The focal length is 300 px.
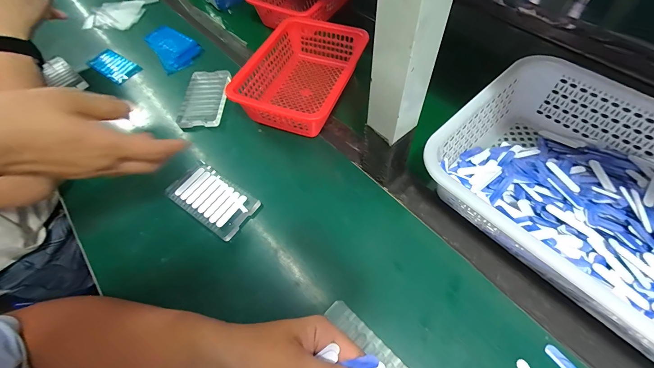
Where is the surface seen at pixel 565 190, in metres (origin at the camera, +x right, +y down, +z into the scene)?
(0.282, 0.008, 0.360)

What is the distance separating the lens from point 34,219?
53.7cm

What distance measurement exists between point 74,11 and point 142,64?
244 millimetres

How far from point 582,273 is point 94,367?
466mm

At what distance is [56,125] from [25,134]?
0.018 meters

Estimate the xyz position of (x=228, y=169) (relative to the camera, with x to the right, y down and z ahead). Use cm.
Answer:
(-14.7, -2.1, 45.4)

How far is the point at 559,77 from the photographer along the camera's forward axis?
0.408 m

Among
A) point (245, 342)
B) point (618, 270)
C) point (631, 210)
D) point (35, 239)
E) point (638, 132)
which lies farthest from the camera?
point (35, 239)

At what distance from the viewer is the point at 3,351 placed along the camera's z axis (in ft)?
0.823

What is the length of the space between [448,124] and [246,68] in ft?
0.991

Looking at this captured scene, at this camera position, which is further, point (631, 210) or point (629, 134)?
point (629, 134)

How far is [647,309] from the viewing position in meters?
0.283

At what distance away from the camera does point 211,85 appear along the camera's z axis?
0.544m

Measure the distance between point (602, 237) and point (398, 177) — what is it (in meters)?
0.223

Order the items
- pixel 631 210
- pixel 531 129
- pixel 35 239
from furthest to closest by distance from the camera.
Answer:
pixel 35 239
pixel 531 129
pixel 631 210

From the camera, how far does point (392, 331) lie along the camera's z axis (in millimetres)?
321

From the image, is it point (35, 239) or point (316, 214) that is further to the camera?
point (35, 239)

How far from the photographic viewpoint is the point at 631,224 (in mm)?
327

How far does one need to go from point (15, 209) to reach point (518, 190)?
0.772 metres

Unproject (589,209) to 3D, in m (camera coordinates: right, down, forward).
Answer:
(0.294, 0.029, 0.340)

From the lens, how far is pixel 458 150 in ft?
1.313

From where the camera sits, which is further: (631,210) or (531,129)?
(531,129)

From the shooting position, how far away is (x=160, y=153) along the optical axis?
280 mm
